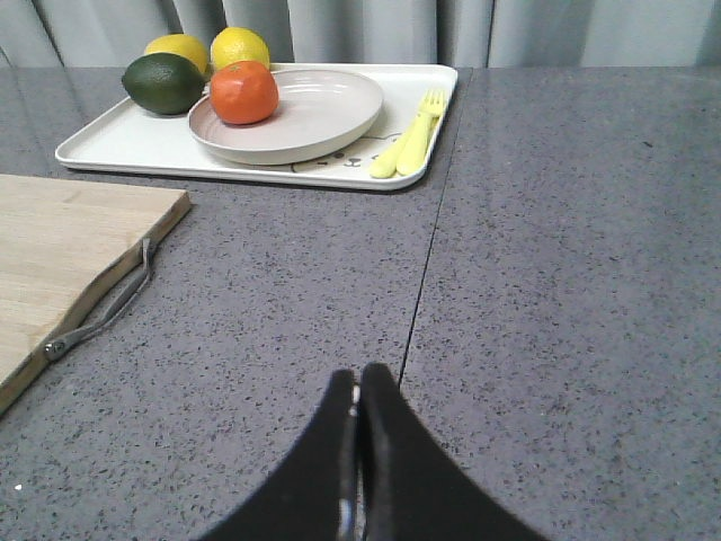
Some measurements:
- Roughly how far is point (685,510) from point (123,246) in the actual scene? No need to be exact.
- 380mm
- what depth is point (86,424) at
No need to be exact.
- 311mm
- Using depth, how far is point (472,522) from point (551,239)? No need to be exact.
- 370mm
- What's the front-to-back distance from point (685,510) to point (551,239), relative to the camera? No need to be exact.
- 158mm
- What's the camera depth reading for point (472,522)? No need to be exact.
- 63mm
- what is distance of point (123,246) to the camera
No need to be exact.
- 415mm
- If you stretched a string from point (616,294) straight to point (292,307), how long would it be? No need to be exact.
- 210mm
